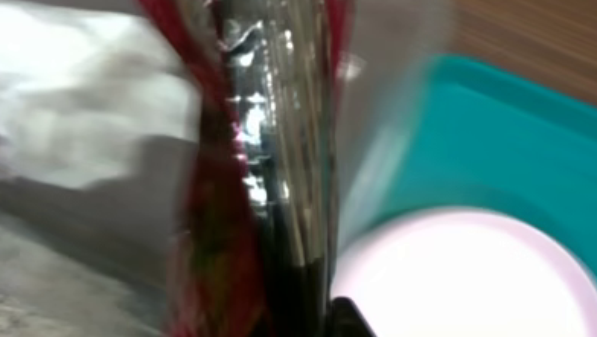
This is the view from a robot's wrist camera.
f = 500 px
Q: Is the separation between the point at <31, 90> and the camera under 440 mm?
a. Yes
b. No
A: a.
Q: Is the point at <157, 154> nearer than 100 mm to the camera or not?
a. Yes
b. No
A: b.
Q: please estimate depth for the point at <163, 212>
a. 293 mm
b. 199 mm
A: a.
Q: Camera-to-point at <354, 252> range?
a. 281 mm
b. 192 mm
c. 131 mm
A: a.
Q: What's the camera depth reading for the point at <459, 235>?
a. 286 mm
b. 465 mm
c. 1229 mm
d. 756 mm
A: a.
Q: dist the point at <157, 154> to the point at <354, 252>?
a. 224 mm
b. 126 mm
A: b.
